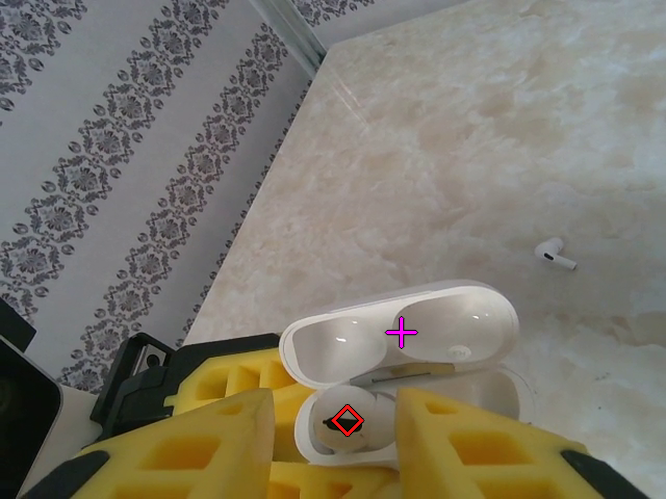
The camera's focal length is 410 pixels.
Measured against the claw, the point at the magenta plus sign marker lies right.
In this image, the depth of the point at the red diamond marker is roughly 9.7 cm.
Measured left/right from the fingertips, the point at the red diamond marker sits 0.3 cm to the right.
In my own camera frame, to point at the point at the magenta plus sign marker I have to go up.
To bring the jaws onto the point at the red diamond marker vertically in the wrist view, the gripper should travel 0.6 cm down.
